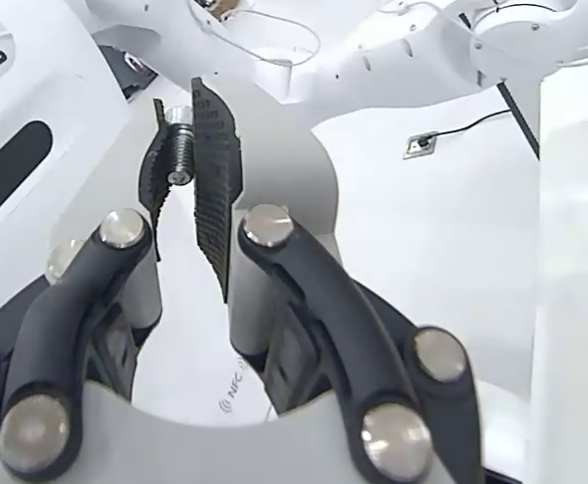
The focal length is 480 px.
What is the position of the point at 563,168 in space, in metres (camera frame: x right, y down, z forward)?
(0.293, -0.079, 0.553)

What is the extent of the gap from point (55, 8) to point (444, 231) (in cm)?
149.0

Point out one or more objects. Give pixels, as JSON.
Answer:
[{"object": "small dark threaded bolt", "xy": [175, 150]}]

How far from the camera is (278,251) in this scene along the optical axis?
86 mm

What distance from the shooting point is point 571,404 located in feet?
1.41

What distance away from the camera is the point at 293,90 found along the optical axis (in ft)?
1.79

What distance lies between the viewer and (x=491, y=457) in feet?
2.57

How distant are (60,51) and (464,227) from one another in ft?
4.84

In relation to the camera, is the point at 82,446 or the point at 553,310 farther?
the point at 553,310

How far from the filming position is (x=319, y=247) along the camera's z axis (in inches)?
3.47

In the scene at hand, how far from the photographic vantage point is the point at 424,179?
5.953ft

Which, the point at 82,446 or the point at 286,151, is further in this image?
the point at 286,151

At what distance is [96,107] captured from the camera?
290 millimetres

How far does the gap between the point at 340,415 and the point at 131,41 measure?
44.7 centimetres

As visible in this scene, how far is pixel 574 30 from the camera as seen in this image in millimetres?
369

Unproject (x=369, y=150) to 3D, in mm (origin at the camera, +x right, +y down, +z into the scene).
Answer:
(316, -389, 2123)

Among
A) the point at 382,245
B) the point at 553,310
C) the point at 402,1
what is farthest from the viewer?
the point at 382,245

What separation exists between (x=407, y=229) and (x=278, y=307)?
5.491 feet
